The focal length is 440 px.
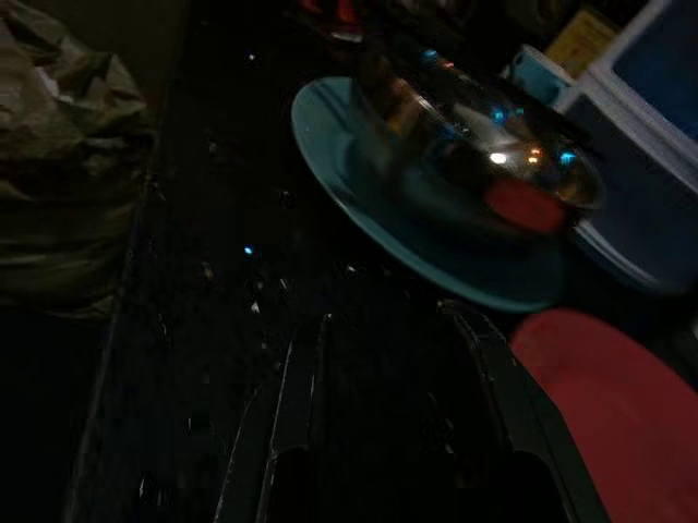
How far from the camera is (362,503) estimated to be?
16.4cm

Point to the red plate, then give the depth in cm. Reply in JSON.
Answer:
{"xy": [622, 393], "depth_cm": 26.0}

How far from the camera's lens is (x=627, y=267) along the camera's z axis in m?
0.420

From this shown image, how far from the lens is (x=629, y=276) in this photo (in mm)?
425

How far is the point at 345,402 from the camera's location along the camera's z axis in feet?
0.626

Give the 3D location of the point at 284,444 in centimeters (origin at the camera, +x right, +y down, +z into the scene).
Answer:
(-1.0, 3.0, 6.9)

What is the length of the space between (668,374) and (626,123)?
21.4 centimetres

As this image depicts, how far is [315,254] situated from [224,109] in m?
0.136

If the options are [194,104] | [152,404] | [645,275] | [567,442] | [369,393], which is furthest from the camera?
[645,275]

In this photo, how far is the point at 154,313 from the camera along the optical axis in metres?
0.176

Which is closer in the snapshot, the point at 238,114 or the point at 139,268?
the point at 139,268

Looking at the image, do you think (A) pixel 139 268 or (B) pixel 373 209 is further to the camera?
(B) pixel 373 209

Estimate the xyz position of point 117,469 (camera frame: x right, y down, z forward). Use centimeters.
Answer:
(-7.1, 6.6, 13.4)

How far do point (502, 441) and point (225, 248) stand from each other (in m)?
0.176

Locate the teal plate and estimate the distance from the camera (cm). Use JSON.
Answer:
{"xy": [371, 208], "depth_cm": 25.7}

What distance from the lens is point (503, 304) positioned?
10.07 inches

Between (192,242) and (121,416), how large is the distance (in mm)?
90

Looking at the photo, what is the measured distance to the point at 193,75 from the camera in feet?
1.052

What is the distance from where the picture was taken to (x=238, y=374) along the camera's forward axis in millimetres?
176
